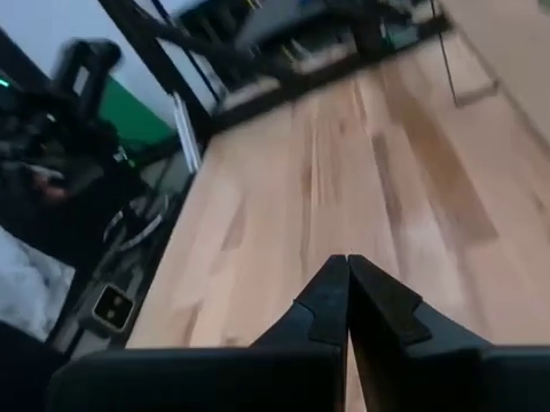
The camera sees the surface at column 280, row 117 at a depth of 27.1 in.
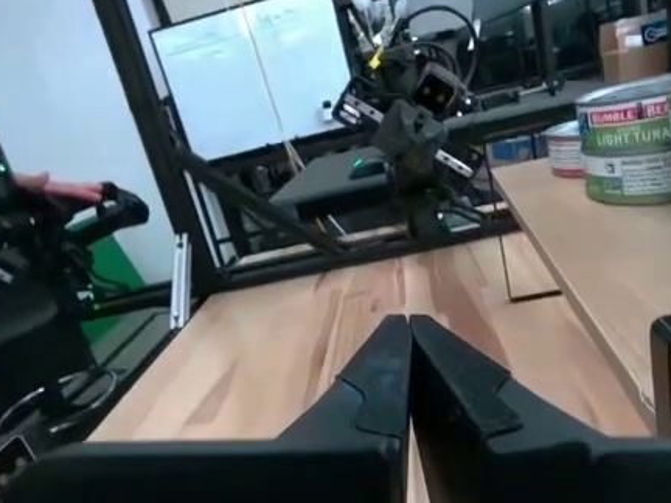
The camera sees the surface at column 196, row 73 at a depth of 125.0 in.
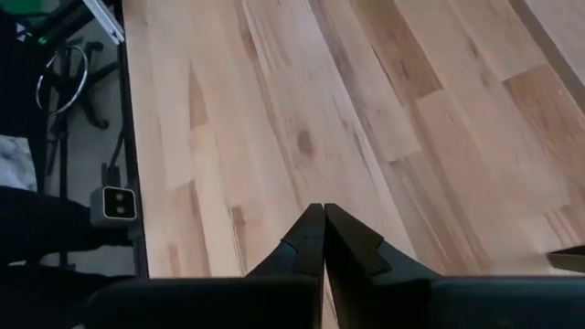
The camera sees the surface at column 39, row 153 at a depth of 77.1 in.
